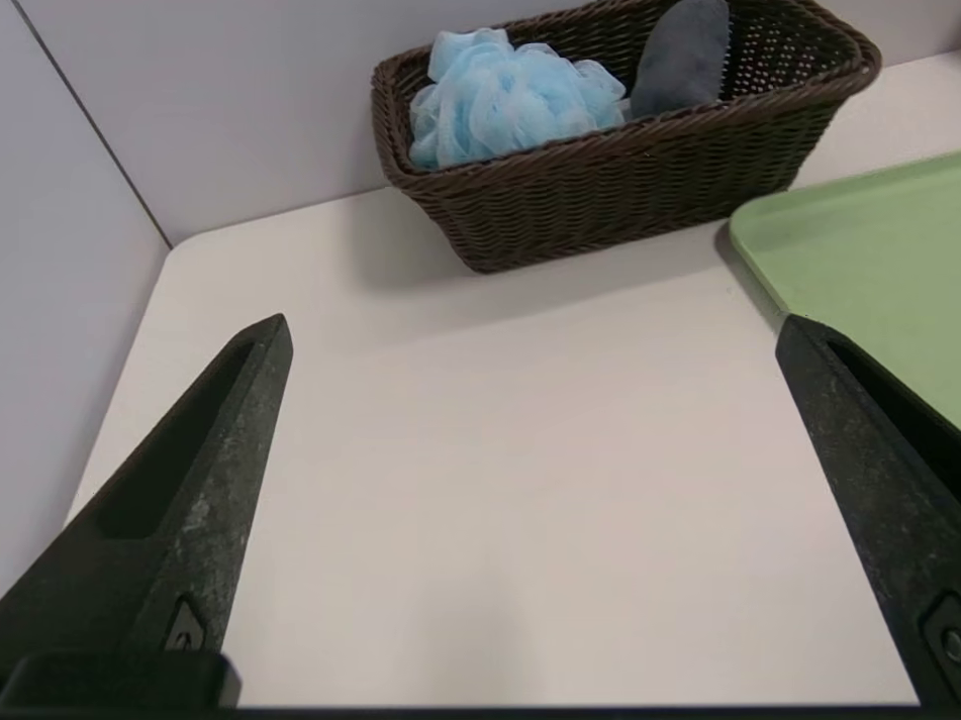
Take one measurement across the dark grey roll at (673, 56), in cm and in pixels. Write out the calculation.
True span ≈ 5.6 cm
Edge pixels: (643, 50), (724, 67)
Span in pixels = sqrt((724 - 643)^2 + (67 - 50)^2) = 83 px
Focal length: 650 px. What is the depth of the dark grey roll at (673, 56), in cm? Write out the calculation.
Depth = focal length * true span / span in pixels = 650 * 5.6 / 83 = 43.9 cm
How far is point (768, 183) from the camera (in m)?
0.421
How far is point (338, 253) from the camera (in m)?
0.512
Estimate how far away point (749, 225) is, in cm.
42.3
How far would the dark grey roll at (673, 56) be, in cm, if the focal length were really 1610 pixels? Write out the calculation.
Depth = focal length * true span / span in pixels = 1610 * 5.6 / 83 = 108.6 cm
